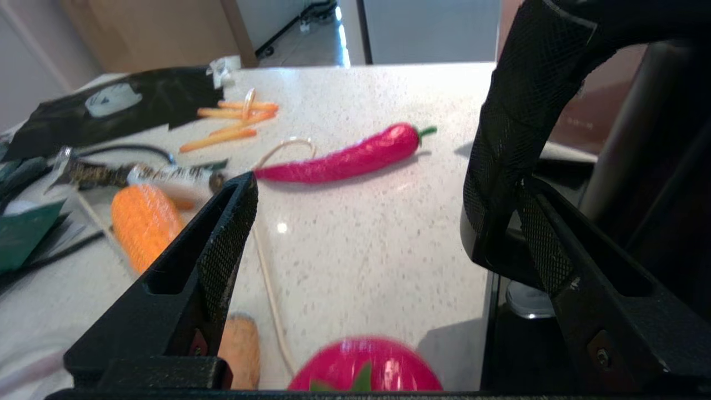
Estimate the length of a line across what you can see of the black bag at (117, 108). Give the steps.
Real span ≈ 28.9 cm
Endpoints: (17, 131), (213, 87)
Apparent span = √((213 - 17)² + (131 - 87)²) = 201 px
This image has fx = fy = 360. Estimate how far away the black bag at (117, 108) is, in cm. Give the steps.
Depth = focal length · real span / apparent span = 360 · 28.9 / 201 = 51.8 cm
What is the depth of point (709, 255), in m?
0.125
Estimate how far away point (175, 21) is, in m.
2.106
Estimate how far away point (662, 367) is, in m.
0.064
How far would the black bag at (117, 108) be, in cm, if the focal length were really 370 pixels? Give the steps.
Depth = focal length · real span / apparent span = 370 · 28.9 / 201 = 53.2 cm
